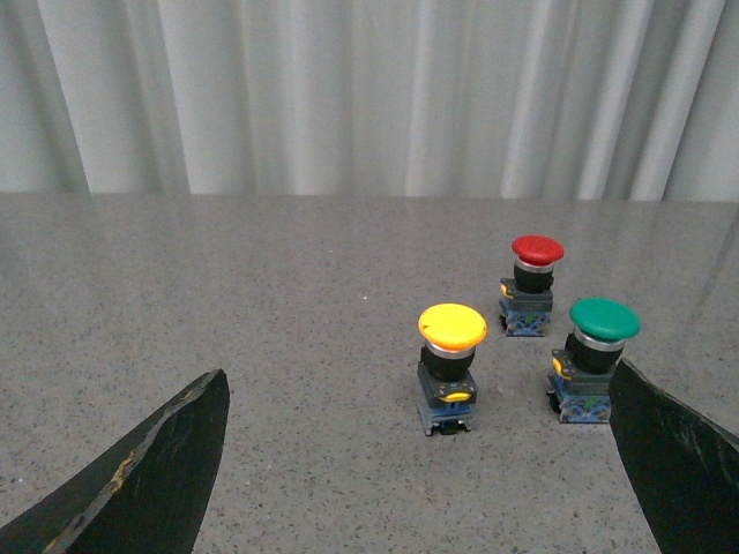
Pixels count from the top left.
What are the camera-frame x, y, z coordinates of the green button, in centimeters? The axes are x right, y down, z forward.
[13.7, 2.0, 27.0]
